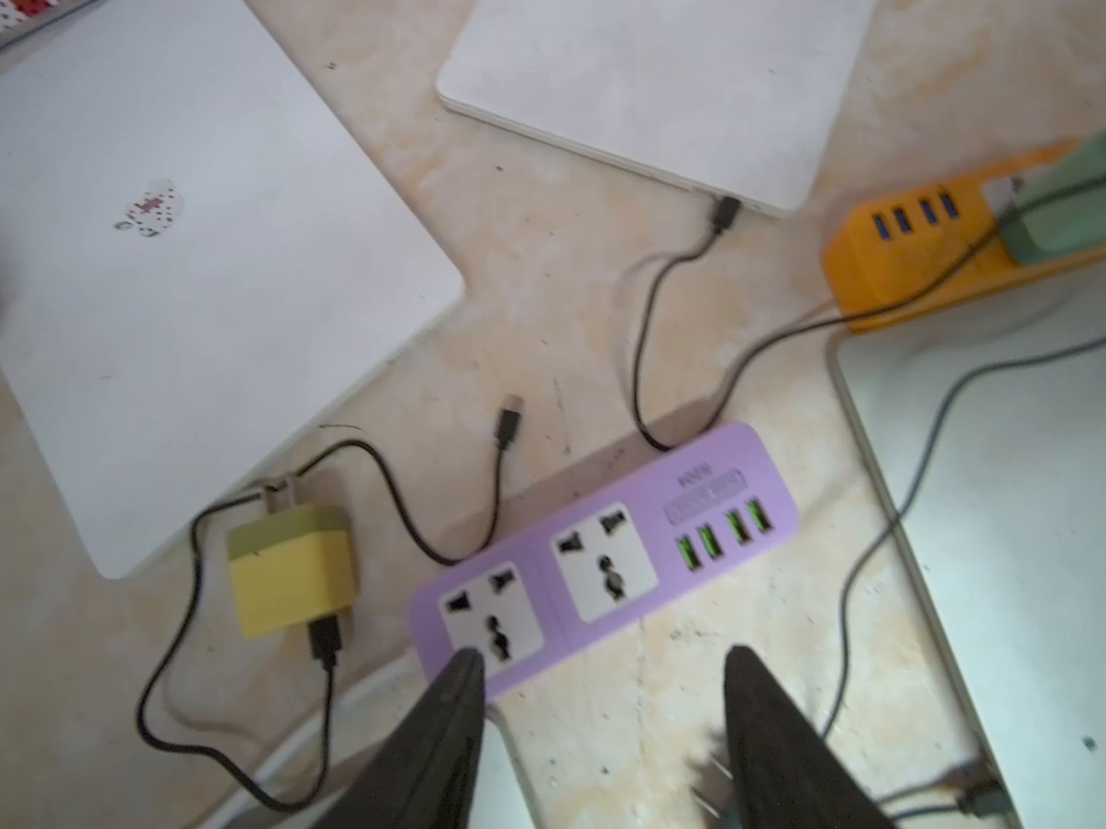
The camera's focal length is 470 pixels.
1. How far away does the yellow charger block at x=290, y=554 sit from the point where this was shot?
0.199 m
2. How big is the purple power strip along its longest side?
0.156 m
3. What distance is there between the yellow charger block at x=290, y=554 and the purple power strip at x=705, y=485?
0.178 m
